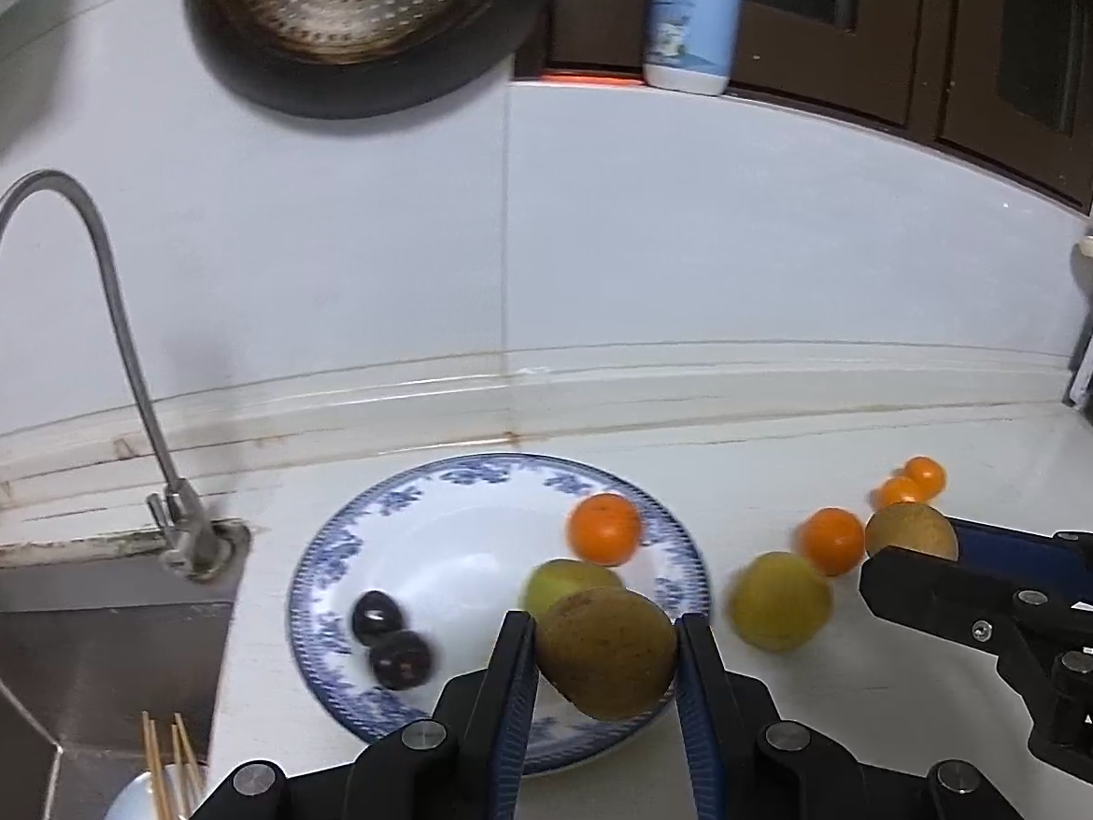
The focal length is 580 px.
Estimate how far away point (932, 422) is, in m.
0.486
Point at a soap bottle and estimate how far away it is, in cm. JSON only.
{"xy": [702, 32], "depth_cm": 28.3}
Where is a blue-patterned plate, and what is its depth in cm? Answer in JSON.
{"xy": [452, 538], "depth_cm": 31.7}
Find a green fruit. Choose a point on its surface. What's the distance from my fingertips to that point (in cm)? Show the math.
Where the fingertips would meet: pixel (604, 632), depth ≈ 13.1 cm
Green fruit: pixel (779, 600), depth ≈ 25.3 cm
Forward = object depth - fingertip depth = 25.3 - 13.1 = 12.2 cm
Right of the fingertips ≈ 8.0 cm
Down from the fingertips ≈ 2.0 cm
Total distance = sqrt(forward^2 + right^2 + down^2) = sqrt(12.2^2 + 8.0^2 + 2.0^2) = 14.7 cm
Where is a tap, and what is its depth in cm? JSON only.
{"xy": [198, 550], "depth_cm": 28.9}
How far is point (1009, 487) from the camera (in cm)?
41.2
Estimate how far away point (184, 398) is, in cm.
32.5
